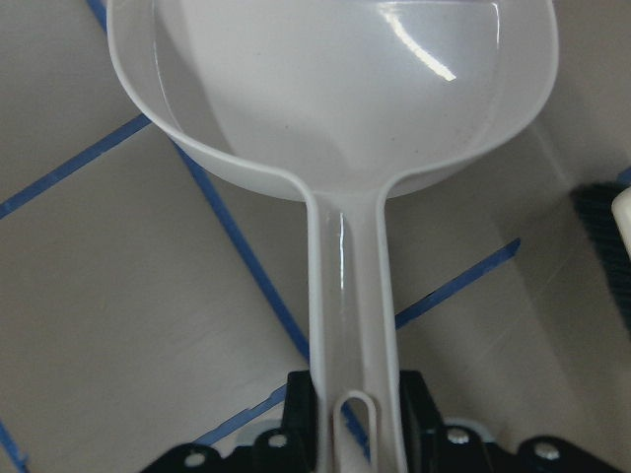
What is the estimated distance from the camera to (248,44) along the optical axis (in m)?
0.247

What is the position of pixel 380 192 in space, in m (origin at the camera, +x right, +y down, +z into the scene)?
(0.023, -0.017, 0.167)

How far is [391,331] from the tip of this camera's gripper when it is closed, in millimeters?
31

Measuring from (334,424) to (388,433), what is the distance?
0.056ft

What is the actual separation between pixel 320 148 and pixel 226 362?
0.187 metres

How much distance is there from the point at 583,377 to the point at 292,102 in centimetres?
29.9

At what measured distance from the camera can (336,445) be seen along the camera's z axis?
5.46 inches

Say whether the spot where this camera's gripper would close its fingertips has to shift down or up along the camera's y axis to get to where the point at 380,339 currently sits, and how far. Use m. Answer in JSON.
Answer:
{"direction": "up", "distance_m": 0.024}

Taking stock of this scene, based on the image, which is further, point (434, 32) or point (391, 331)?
point (434, 32)

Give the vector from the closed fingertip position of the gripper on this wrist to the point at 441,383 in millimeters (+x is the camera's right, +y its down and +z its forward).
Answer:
(81, 53, 187)

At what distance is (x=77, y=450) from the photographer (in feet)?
1.133

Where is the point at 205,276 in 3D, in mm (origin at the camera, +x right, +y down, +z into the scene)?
(-85, 29, 343)

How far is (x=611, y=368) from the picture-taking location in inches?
13.71

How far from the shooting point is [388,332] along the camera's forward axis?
0.493 ft

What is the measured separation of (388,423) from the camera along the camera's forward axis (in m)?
0.142

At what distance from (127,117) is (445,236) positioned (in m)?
0.253

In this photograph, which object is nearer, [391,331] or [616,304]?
[391,331]

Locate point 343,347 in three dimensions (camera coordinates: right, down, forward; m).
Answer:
(0.009, 0.037, 0.154)

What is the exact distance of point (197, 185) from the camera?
341 mm

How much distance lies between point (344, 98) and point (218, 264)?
0.529 feet

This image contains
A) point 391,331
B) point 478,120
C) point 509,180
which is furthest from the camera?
point 509,180

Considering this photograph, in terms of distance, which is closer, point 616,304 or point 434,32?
point 434,32

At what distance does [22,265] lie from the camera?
34.2 centimetres

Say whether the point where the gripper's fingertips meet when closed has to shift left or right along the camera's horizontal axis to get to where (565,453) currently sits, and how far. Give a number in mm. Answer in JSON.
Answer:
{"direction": "right", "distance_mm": 43}

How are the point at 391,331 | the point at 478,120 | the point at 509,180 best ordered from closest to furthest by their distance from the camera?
1. the point at 391,331
2. the point at 478,120
3. the point at 509,180

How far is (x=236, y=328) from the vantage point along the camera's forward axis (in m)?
0.345

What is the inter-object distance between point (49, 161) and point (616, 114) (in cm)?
42.6
